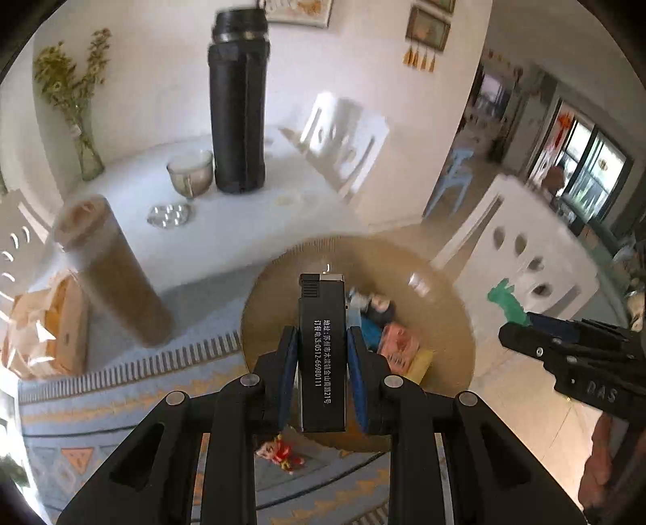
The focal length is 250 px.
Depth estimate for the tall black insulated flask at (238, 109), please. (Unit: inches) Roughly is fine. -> It's roughly 13 inches from the lens.
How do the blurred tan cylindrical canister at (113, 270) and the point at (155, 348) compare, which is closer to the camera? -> That's the blurred tan cylindrical canister at (113, 270).
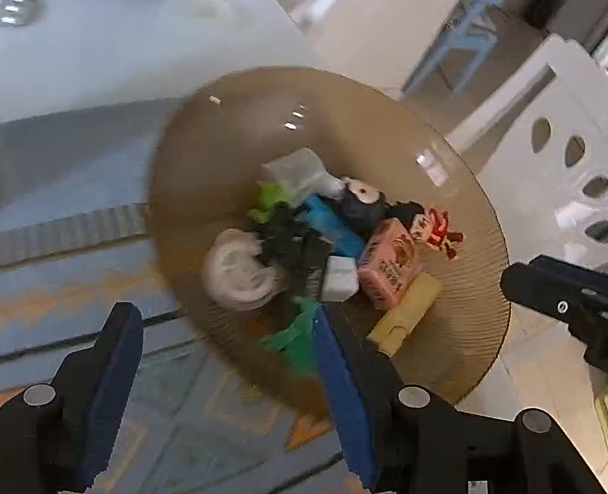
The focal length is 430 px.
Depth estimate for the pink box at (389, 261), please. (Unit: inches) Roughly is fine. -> It's roughly 12 inches from the lens.
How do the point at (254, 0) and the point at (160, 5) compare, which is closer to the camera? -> That's the point at (160, 5).
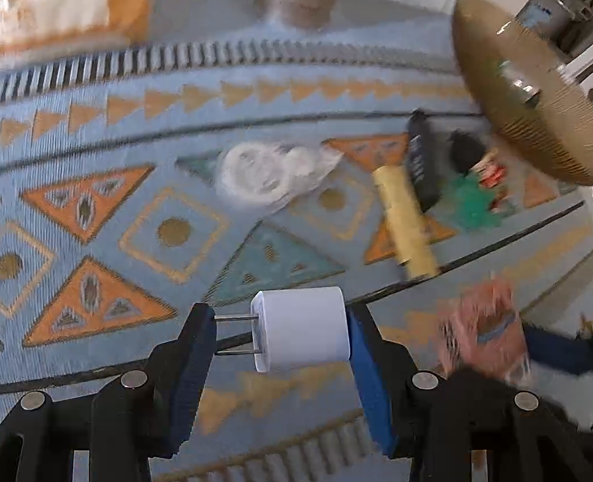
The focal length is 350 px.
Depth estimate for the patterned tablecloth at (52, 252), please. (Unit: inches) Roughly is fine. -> It's roughly 6 inches from the lens.
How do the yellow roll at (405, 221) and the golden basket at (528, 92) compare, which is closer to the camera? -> That's the yellow roll.
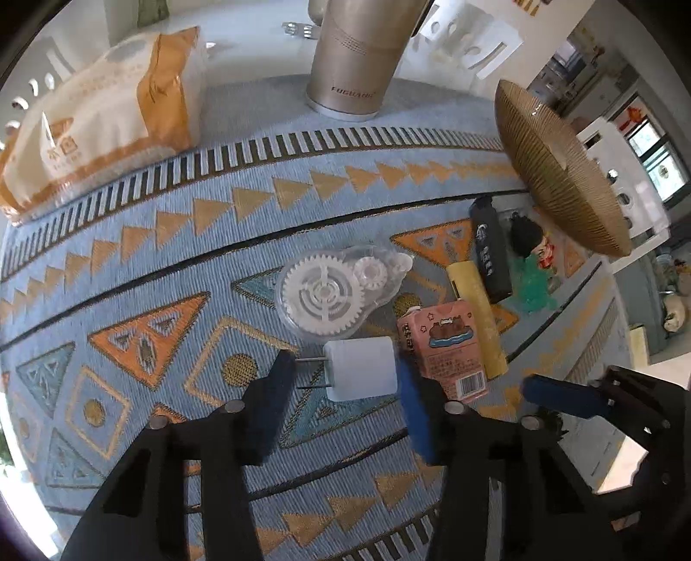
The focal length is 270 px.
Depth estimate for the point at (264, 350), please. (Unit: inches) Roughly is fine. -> It's roughly 5 inches from the lens.
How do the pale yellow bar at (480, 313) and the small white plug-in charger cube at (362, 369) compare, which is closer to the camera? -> That's the small white plug-in charger cube.
